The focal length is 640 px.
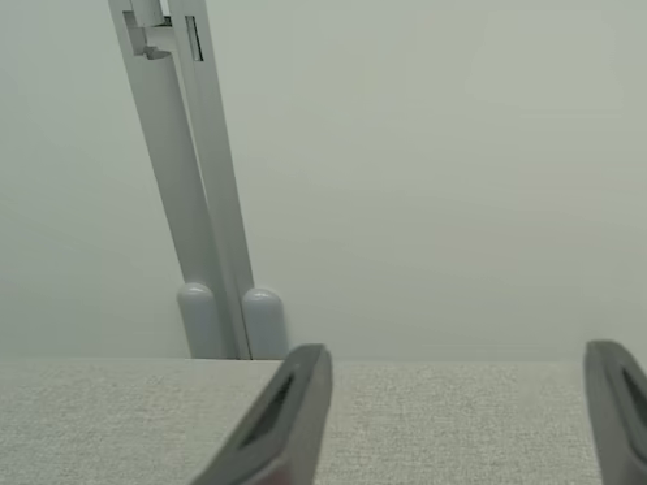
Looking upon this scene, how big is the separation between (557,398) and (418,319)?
33.1 cm

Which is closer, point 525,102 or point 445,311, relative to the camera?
point 525,102

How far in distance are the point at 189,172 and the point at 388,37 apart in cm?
22.7

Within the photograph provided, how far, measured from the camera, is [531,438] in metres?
0.312

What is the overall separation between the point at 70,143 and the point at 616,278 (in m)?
0.535

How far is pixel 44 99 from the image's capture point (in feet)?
2.056

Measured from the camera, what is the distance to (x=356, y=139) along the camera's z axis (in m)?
0.585

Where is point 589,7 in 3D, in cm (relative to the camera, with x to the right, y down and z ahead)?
(20.9, -18.7, 49.8)

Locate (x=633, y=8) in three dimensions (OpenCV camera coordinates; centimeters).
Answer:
(24.4, -18.7, 49.2)

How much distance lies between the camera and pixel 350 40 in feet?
1.790

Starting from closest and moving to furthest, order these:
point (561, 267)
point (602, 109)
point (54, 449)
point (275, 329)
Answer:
point (54, 449), point (602, 109), point (561, 267), point (275, 329)

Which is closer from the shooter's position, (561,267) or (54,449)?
(54,449)

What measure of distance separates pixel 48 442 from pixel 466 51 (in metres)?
0.410

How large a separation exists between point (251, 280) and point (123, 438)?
0.349m

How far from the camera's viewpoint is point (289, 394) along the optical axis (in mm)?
98

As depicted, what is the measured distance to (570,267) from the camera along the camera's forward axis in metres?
0.610

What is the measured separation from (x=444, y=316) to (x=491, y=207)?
13.4 centimetres

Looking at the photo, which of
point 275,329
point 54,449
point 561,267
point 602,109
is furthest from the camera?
point 275,329

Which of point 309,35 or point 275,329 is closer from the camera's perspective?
point 309,35

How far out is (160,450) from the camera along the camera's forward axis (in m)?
0.329

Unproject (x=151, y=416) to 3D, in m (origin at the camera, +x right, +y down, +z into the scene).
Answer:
(-0.090, 0.094, 0.355)

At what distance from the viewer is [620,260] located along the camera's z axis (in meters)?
0.597

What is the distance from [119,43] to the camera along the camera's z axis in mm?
590
